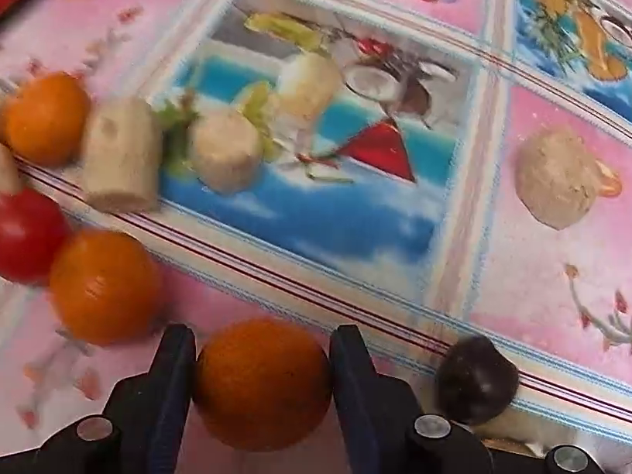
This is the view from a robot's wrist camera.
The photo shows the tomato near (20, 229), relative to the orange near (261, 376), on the left.
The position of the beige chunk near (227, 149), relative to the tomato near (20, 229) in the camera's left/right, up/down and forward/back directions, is 0.065m to the right, 0.027m up and 0.025m forward.
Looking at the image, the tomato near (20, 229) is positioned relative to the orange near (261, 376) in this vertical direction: up.
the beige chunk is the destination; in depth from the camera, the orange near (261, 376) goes farther
